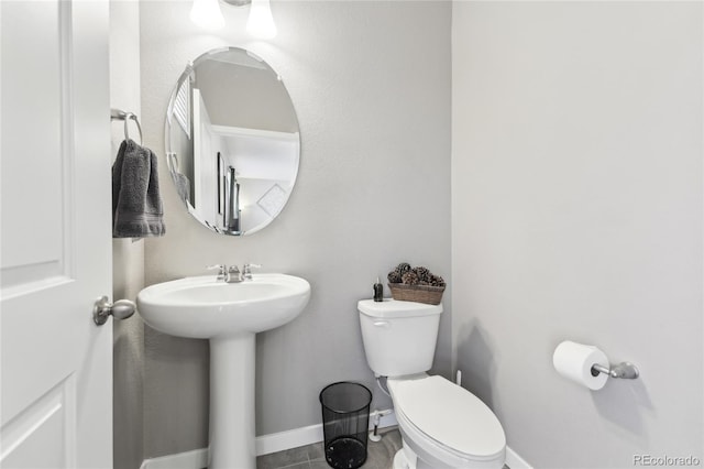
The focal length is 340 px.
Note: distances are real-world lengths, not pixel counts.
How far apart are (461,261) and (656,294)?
899 mm

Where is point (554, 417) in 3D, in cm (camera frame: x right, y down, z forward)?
(78, 70, 132)

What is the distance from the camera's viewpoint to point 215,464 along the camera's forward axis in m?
1.35

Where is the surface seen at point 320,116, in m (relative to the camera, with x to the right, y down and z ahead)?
(-0.15, -0.57, 1.67)

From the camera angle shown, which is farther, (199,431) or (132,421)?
(199,431)

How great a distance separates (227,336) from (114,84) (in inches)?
35.7

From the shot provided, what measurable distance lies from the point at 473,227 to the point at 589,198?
2.00 feet

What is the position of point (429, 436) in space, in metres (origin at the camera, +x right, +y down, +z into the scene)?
(0.26, 0.67, 1.14)

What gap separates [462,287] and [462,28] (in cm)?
138

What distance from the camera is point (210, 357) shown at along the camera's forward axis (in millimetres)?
1381

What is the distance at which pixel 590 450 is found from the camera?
119 centimetres

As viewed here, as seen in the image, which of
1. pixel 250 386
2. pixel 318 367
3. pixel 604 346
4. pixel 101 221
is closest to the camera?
pixel 101 221

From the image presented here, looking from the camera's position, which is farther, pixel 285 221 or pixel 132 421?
pixel 285 221

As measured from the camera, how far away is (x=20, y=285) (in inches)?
19.5

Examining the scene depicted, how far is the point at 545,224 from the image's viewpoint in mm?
1353

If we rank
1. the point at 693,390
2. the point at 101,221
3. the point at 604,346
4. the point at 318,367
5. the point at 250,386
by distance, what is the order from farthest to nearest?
the point at 318,367
the point at 250,386
the point at 604,346
the point at 693,390
the point at 101,221

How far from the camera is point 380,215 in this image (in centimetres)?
178

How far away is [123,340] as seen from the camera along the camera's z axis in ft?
3.86

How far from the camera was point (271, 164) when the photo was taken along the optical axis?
5.25 ft

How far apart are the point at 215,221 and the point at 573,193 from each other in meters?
1.43

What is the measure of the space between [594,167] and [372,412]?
4.88 feet

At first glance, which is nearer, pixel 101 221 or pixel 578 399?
pixel 101 221

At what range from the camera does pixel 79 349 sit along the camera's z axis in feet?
2.09
